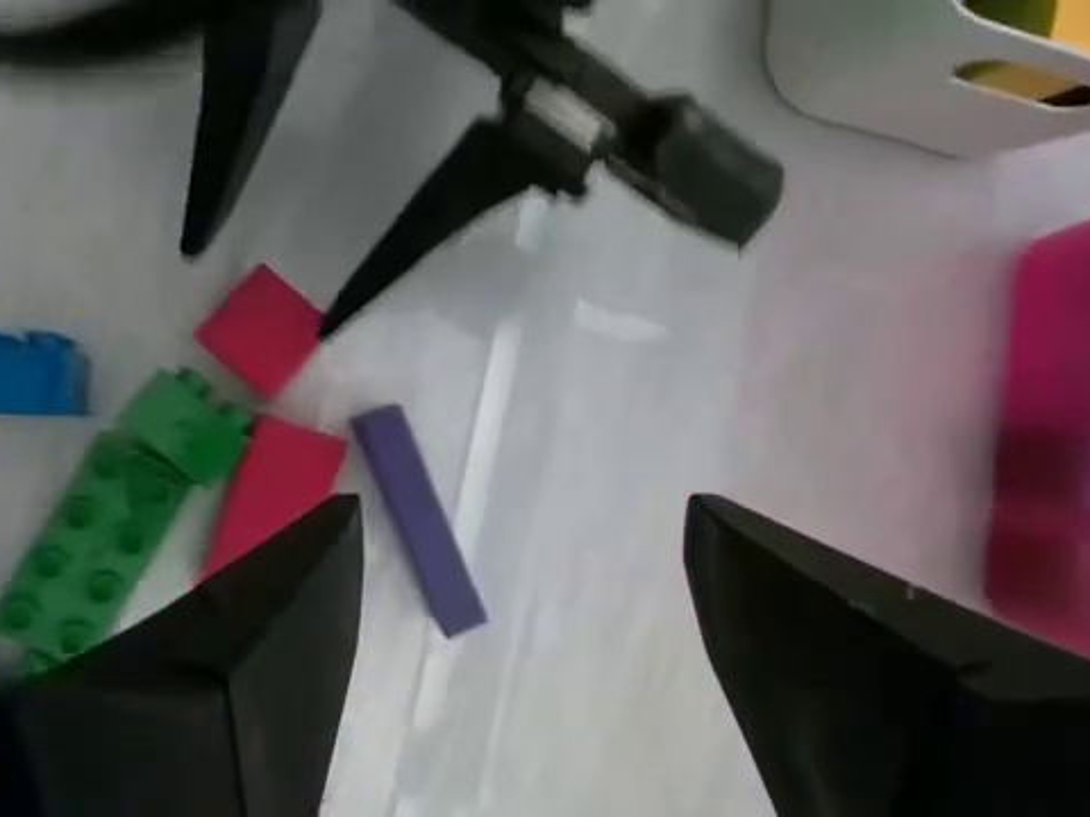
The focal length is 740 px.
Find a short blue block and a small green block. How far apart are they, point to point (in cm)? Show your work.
Short blue block: pixel (5, 373), depth ≈ 19.9 cm
Small green block: pixel (187, 427), depth ≈ 21.1 cm
Offset across the image ≈ 4.8 cm
Depth offset = 21.1 − 19.9 = 1.2 cm
Distance = √(offset across the image² + depth offset²) = √(4.8² + 1.2²) = 4.9 cm
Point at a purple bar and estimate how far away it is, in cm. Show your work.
Position in the image: (384, 432)
Opposite edges: (374, 411), (467, 628)
Apparent size = √((467 − 374)² + (628 − 411)²) = 236 px
Real size ≈ 7.6 cm
Depth = focal length × real size / apparent size = 740 × 7.6 / 236 = 23.8 cm
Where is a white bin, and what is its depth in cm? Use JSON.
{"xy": [864, 55], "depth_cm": 24.8}
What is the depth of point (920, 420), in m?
0.309
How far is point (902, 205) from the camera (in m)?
0.308
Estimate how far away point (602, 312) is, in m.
0.275
